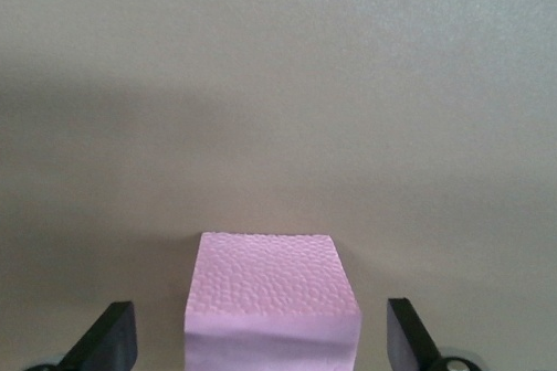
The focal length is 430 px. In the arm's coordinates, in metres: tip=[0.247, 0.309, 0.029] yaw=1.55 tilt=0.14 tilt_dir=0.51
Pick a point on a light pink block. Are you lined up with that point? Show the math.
Light pink block: pixel (274, 318)
Spot straight below the gripper: (262, 305)
Offset right in the picture ≈ 0.004 m
Offset up in the picture ≈ 0.011 m (measured parallel to the ground, though from here the point appears below the landing spot)
Picture right, in the arm's axes = (cos(yaw), sin(yaw)) = (cos(1.55), sin(1.55)) = (0.021, 1.000)
Picture up, in the arm's axes = (-sin(yaw), cos(yaw)) = (-1.000, 0.021)
Move = offset right × picture right + offset up × picture up = 0.004 × (0.021, 1.000) + 0.011 × (-1.000, 0.021) = (-0.011, 0.004) m
New position = tip + move = (0.247, 0.309) + (-0.011, 0.004) = (0.236, 0.313) m
Length of the move = √((-0.011)² + 0.004²) = 0.012 m
Lined up (within 0.02 m)? 0.012 < 0.02, so yes
